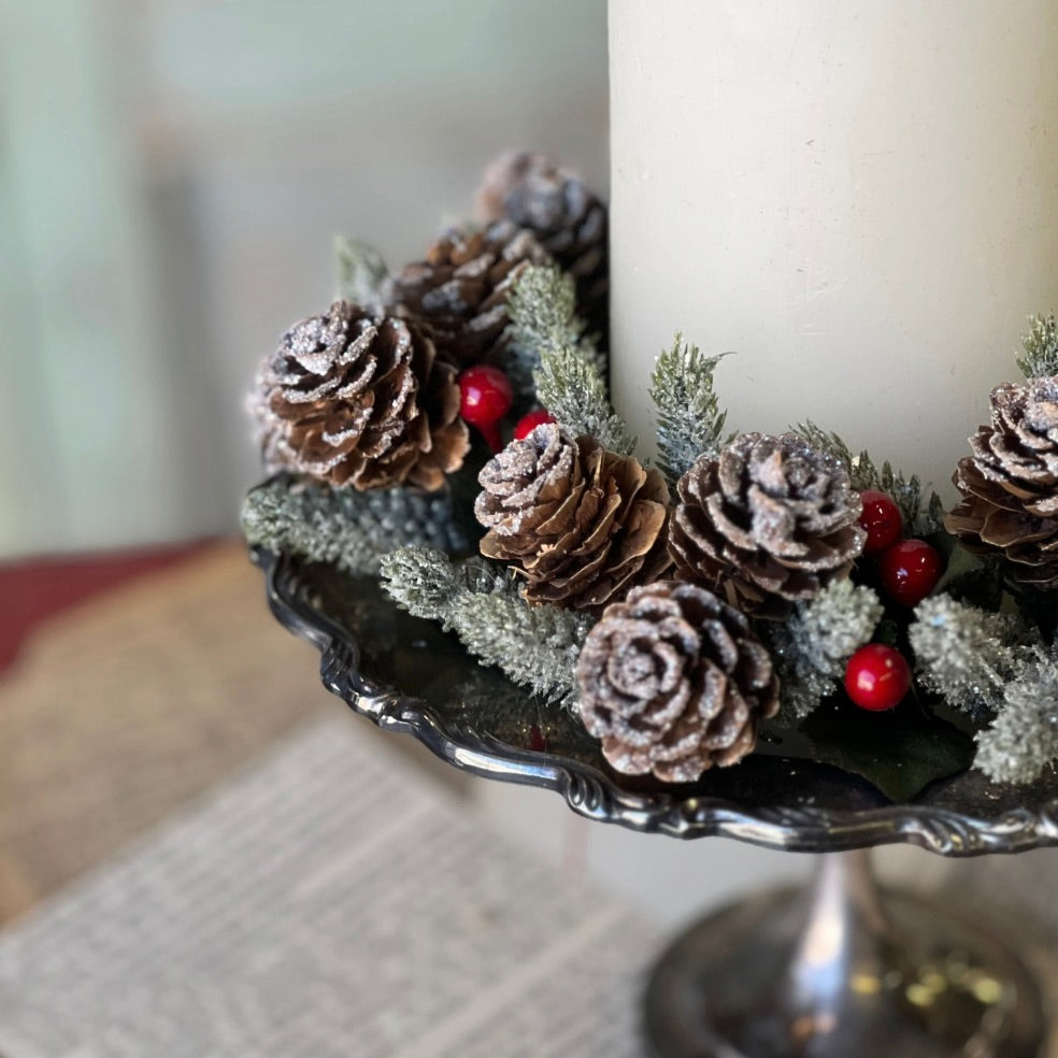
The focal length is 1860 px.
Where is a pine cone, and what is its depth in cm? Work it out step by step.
Position in the image: (360, 402)
Edge pixels: (261, 370), (468, 439)
Size in the image = √((468 - 261)² + (439 - 370)²) = 218 px
Real size ≈ 3.3 cm
Depth = focal length × real size / size in the image = 1860 × 3.3 / 218 = 28.2 cm
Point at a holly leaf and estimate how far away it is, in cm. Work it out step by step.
Position in the image: (887, 746)
Edge pixels: (799, 731), (971, 761)
Size in the image = √((971 - 799)² + (761 - 731)²) = 175 px
Real size ≈ 2.4 cm
Depth = focal length × real size / size in the image = 1860 × 2.4 / 175 = 25.5 cm
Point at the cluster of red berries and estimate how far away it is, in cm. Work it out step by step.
Position in the image: (901, 588)
Edge pixels: (877, 711), (890, 496)
Size in the image = √((890 - 877)² + (711 - 496)²) = 215 px
Real size ≈ 3.0 cm
Depth = focal length × real size / size in the image = 1860 × 3.0 / 215 = 26.0 cm
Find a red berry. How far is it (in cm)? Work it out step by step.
Position in the image: (485, 400)
Edge pixels: (479, 363), (494, 451)
Size in the image = √((494 - 479)² + (451 - 363)²) = 89 px
Real size ≈ 1.4 cm
Depth = focal length × real size / size in the image = 1860 × 1.4 / 89 = 29.3 cm
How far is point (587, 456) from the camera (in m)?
0.26
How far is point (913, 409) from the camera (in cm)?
27.4
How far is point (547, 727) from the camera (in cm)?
25.9
